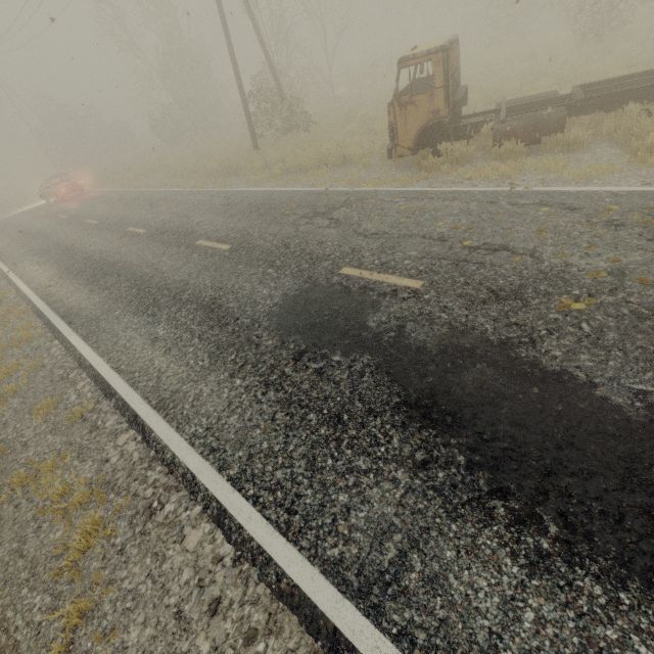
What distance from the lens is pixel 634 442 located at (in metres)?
2.59

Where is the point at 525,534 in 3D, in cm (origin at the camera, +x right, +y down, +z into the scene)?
(144, 151, 238)

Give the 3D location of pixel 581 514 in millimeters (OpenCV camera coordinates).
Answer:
(1844, 1356, 2365)

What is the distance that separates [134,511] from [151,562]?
0.67 m

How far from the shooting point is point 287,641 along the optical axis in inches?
96.0

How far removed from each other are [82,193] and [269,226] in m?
22.2

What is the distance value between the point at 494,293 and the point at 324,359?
2.36m

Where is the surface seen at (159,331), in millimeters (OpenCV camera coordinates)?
(-3024, 83, 5918)

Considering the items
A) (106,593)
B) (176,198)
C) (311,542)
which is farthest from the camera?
(176,198)

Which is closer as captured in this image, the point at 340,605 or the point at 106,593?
the point at 340,605

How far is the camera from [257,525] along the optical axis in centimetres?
299

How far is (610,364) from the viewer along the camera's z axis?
3.12 metres

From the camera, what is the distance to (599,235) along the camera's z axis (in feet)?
15.1

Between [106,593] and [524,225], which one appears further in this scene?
[524,225]

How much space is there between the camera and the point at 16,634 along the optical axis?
3.00 meters

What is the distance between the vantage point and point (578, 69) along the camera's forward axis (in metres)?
11.5

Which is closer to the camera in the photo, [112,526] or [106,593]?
[106,593]

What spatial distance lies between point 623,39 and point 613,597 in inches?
813

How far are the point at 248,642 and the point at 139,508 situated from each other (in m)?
1.89

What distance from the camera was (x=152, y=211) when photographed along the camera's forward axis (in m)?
12.9

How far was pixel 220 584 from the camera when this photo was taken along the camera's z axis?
2.84 m

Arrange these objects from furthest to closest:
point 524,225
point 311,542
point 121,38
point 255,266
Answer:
point 121,38, point 255,266, point 524,225, point 311,542

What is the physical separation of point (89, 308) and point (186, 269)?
2.43 meters
